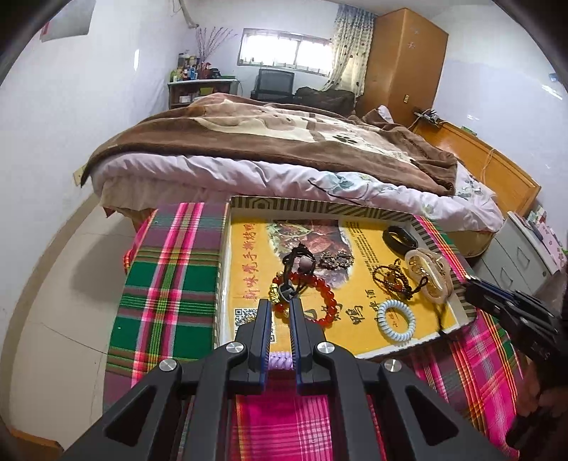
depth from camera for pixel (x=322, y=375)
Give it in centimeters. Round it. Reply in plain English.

The camera depth at pixel (x=322, y=375) is 7 cm.

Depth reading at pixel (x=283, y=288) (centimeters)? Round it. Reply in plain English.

The camera sees pixel (x=283, y=288) at a depth of 22 cm.

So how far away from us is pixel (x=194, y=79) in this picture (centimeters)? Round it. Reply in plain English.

From the viewpoint of this photo, pixel (x=194, y=79) is 172 cm away.

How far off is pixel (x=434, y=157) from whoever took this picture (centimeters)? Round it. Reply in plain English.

The distance from the camera to pixel (x=434, y=157) comes out to 109 cm.

